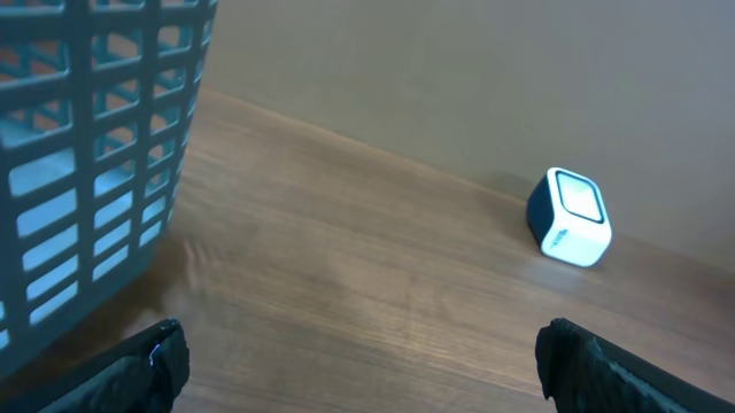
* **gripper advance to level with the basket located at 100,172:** 9.2 centimeters
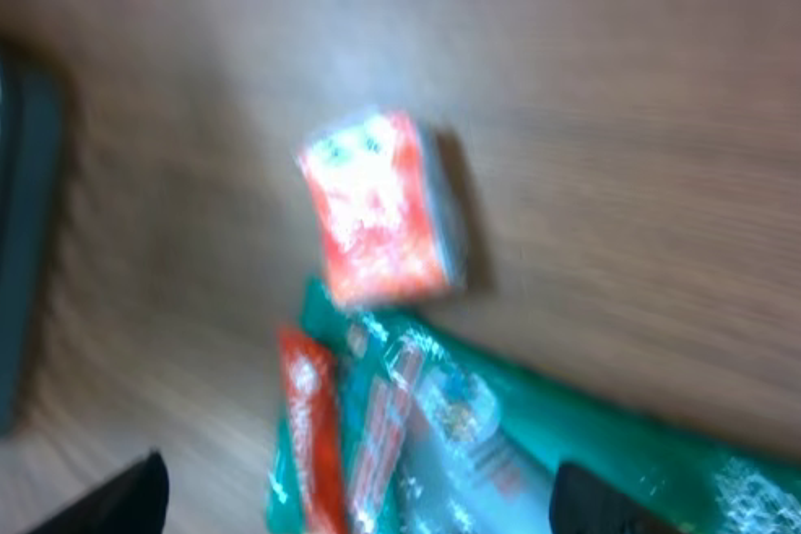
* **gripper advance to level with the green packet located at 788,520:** 4.7 centimeters
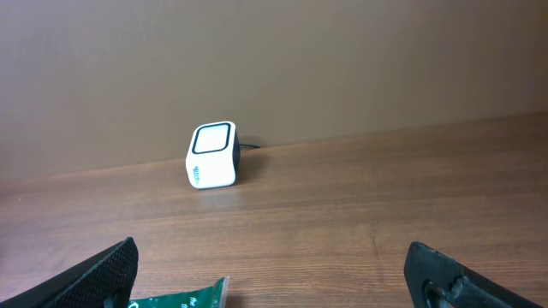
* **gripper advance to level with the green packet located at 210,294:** 12.9 centimeters
